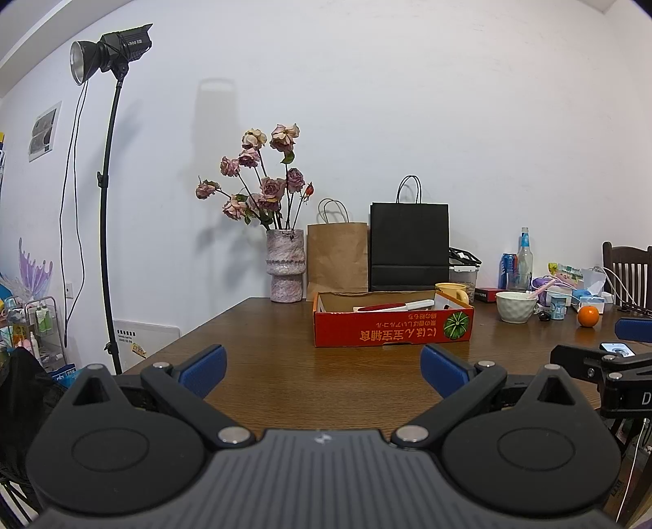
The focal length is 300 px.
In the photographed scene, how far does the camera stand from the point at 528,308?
648 mm

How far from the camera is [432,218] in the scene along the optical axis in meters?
0.920

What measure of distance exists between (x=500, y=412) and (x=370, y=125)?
3.659 ft

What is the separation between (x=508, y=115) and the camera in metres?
0.943

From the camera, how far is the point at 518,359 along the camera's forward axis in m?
0.454

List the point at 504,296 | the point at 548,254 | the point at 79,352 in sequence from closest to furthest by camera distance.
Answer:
the point at 504,296
the point at 548,254
the point at 79,352

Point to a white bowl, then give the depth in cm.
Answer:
(516, 306), 65.7 cm

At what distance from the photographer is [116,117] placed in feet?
3.651

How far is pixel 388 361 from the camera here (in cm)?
50.0

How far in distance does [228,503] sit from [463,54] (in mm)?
1436

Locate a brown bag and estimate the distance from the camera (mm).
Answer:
[337,254], 1011 mm

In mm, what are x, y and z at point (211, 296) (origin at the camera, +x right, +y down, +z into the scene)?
(-447, 102, 1146)

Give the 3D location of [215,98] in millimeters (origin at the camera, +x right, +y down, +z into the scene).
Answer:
(-453, -717, 1061)

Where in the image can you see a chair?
(628,269)

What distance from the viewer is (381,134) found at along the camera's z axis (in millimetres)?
1014

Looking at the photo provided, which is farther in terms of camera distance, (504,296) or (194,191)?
(194,191)

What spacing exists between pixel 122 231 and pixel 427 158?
52.10 inches

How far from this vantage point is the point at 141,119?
3.613 feet

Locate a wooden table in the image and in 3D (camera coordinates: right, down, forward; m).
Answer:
[285,366], at (-0.065, 0.161, 0.491)

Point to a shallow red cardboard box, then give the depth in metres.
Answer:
(393, 332), 0.570 metres

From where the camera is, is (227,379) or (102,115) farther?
(102,115)

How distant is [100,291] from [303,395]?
4.459 feet

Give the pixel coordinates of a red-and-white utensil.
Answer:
(393, 306)
